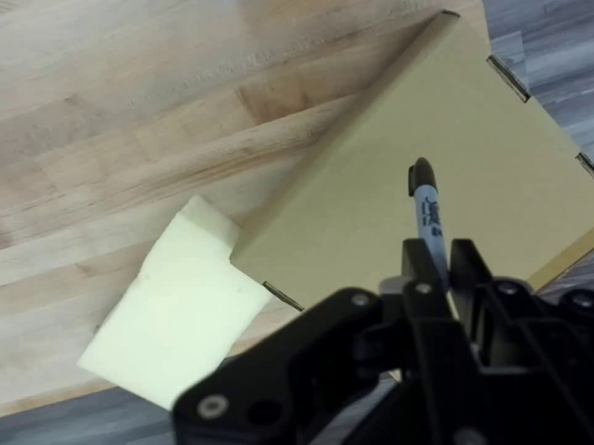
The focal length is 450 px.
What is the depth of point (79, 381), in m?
0.621
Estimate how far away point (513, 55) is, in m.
1.272
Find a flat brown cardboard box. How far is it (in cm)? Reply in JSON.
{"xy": [356, 204], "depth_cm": 41.1}
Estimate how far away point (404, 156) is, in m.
0.391
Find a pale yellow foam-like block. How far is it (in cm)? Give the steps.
Pixel: (169, 308)
Endpoints: (135, 278), (231, 347)
Apparent size = √((231 − 135)² + (347 − 278)²) = 118 px
Actual size ≈ 13.0 cm
Distance from the camera = focal length × actual size / apparent size = 450 × 13.0 / 118 = 49.6 cm
